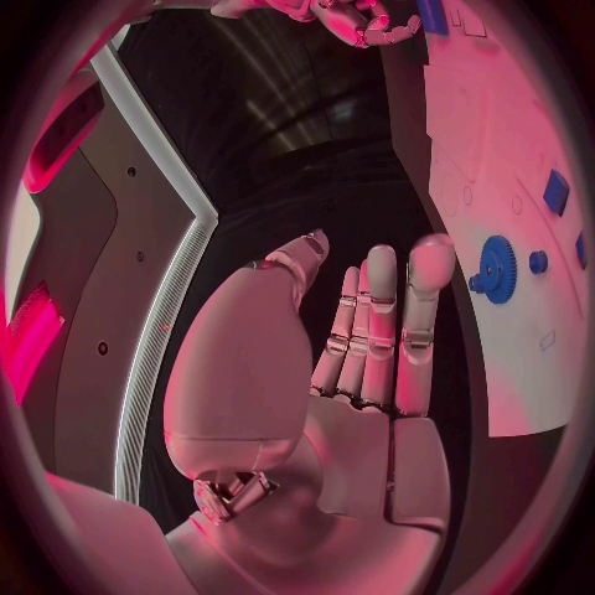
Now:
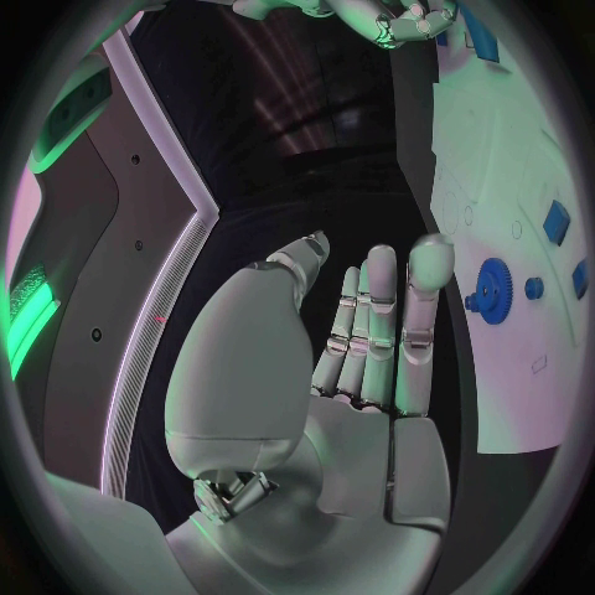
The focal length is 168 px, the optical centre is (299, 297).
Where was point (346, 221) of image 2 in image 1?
[345, 214]
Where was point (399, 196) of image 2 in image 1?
[397, 184]
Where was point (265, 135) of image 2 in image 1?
[259, 135]
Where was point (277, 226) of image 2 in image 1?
[276, 225]
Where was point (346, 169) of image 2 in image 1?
[342, 161]
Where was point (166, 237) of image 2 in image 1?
[167, 245]
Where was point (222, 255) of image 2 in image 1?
[223, 259]
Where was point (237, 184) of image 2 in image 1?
[234, 186]
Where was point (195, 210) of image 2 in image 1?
[194, 216]
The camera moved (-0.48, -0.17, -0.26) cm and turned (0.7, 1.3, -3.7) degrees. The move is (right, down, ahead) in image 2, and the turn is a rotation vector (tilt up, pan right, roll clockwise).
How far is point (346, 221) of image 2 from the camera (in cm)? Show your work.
In image 1: (345, 214)
Lens distortion: too large to triangulate
Depth ≈ 88.6 cm
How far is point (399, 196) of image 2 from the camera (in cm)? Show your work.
In image 1: (397, 184)
Lens distortion: too large to triangulate
Depth ≈ 82.0 cm
